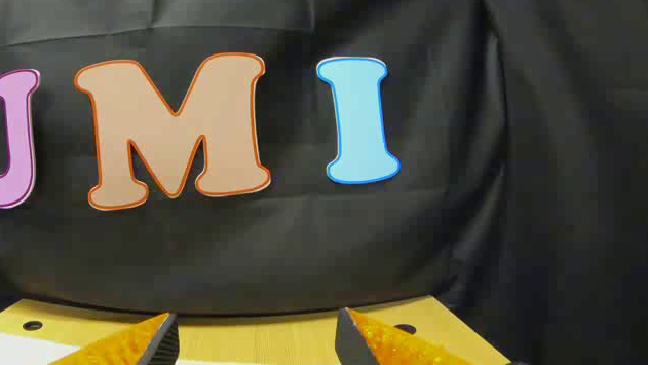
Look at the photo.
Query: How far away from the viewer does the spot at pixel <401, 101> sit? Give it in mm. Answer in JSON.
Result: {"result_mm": 651}
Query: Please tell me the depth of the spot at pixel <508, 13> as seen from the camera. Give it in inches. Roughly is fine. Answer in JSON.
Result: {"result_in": 26}
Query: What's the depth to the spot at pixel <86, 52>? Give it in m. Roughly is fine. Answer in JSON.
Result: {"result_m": 0.43}
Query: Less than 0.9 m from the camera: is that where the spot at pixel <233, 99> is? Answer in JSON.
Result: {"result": true}
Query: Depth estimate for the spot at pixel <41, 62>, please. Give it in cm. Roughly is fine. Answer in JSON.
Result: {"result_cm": 40}
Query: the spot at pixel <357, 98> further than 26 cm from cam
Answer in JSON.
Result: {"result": true}
